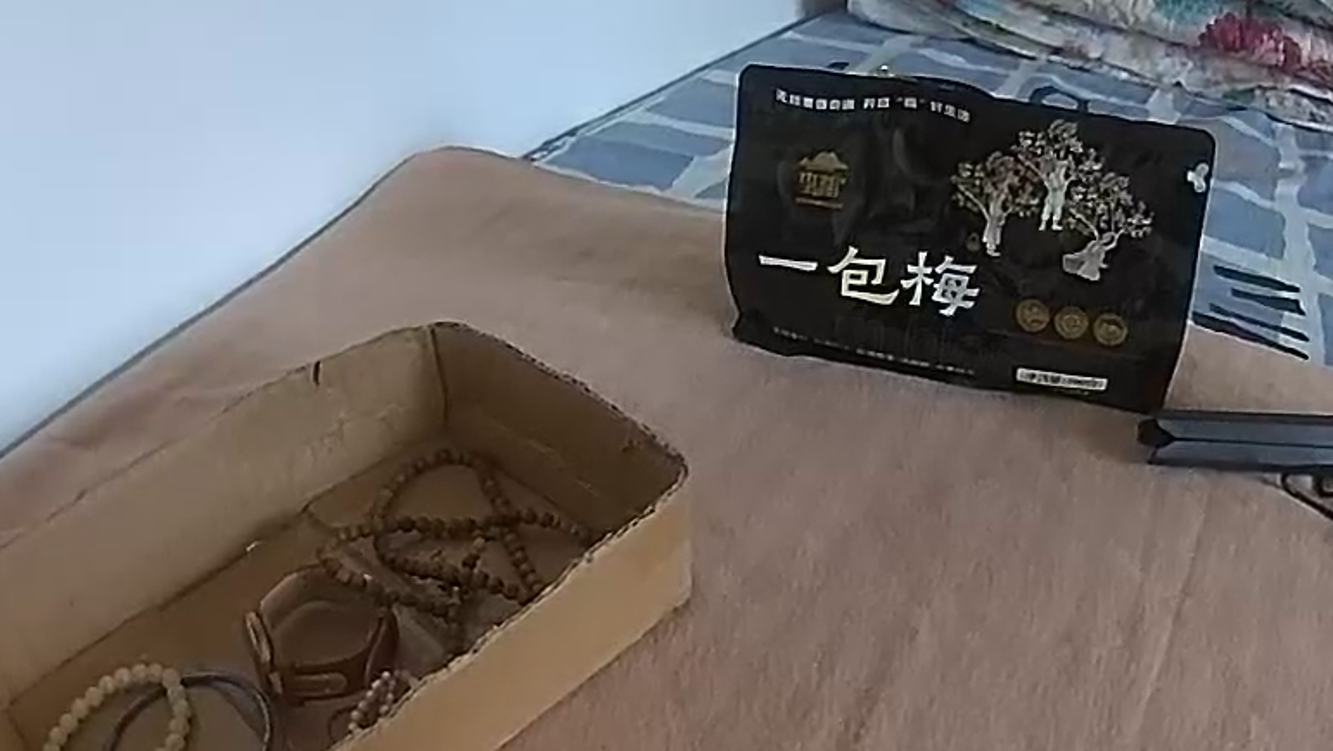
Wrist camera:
Which horizontal direction does the cardboard box at <149, 568> take toward the black snack bag at <955, 231> in this image, right or left?
right
In the image, to move the cardboard box at <149, 568> to the black snack bag at <955, 231>, is the direction down or up?
up
